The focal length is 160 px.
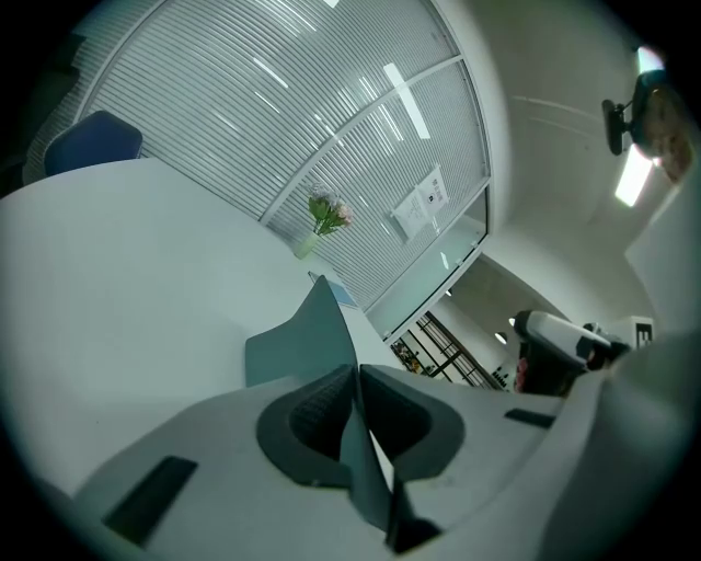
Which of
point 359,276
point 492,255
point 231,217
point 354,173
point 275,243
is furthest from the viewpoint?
point 492,255

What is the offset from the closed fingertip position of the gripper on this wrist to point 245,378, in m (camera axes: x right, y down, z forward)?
(-0.132, 0.059, 0.045)

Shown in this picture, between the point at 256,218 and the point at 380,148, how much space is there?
0.691 metres

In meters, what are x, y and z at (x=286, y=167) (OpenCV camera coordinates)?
(-0.276, -0.482, 0.580)

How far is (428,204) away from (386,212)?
36.3 centimetres

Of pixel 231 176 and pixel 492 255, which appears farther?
pixel 492 255

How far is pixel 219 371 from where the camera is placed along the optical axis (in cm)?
13.8

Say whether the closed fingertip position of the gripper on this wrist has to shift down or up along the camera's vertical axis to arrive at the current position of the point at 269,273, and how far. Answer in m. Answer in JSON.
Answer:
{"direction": "up", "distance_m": 0.075}

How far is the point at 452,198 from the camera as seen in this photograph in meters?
1.114

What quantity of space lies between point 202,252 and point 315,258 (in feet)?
2.047

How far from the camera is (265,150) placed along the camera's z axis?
0.502 m

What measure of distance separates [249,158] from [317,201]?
1.101ft

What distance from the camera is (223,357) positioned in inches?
6.13

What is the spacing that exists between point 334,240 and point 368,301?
2.206ft

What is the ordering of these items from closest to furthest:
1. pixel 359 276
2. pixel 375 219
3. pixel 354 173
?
pixel 354 173 → pixel 375 219 → pixel 359 276

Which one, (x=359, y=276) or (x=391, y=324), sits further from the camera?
(x=391, y=324)

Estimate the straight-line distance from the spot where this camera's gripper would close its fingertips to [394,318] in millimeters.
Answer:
1972

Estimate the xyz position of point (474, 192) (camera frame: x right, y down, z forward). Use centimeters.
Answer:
(111.9, -82.0, 118.7)

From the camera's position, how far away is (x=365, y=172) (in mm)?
740

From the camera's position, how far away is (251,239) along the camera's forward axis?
0.472 metres

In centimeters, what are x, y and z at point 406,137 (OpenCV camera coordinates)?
(29.4, -78.1, 69.4)

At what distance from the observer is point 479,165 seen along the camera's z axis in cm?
102.6

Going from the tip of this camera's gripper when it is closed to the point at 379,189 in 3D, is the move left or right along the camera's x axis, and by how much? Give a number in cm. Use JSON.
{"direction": "right", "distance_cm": 14.2}

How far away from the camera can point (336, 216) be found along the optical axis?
0.606 metres

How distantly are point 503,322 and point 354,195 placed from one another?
558.9 centimetres

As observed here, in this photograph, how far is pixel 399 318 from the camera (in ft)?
6.610
